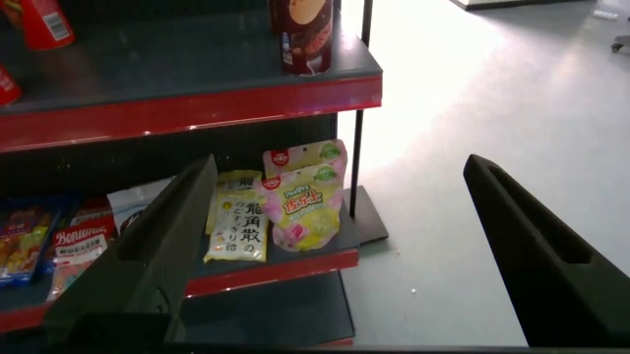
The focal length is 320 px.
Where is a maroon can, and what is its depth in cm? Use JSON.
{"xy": [306, 35], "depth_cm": 37.2}
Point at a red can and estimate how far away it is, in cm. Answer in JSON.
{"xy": [44, 20], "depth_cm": 46.7}
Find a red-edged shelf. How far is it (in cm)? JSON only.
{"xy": [197, 108], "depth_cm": 38.9}
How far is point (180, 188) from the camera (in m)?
0.103
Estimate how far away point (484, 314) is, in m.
1.289
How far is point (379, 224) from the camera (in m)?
1.440
